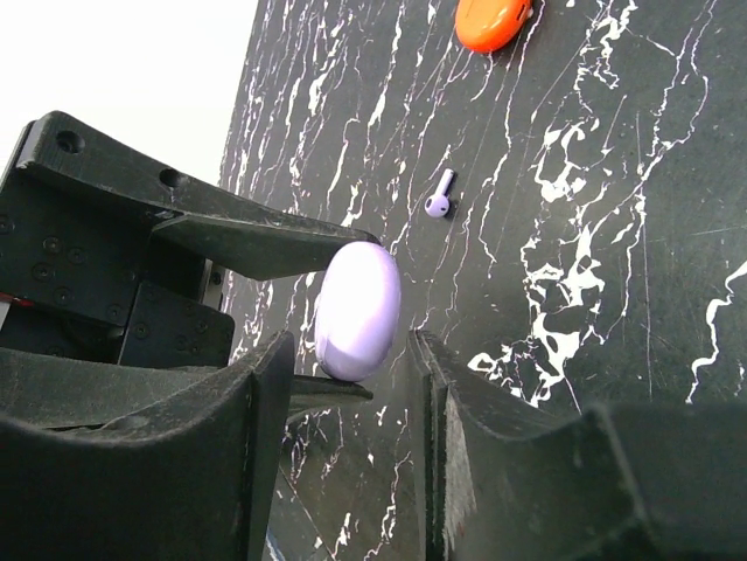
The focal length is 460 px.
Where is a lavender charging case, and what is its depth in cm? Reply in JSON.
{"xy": [358, 298], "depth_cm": 14.3}
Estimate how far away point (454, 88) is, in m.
0.313
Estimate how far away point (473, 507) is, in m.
0.063
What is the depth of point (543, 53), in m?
0.258
